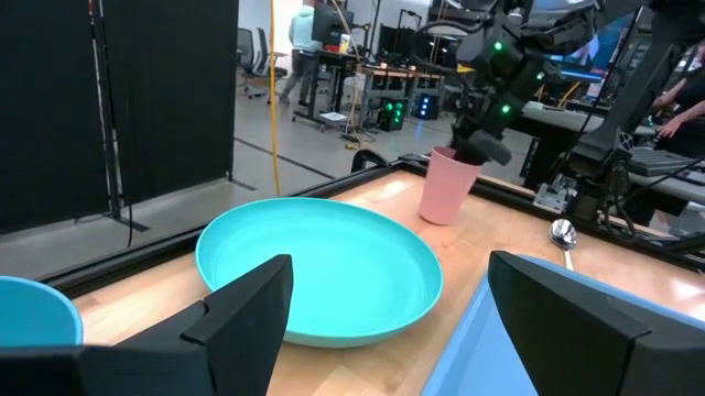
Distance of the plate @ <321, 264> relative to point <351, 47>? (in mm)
approx 4607 mm

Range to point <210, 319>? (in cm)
The camera is 6.6 cm from point <210, 319>.

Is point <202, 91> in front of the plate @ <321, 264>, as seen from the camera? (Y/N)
N

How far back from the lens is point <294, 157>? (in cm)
Around 354.2 cm.

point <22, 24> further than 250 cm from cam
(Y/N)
N

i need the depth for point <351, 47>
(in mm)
The depth is 4538 mm.

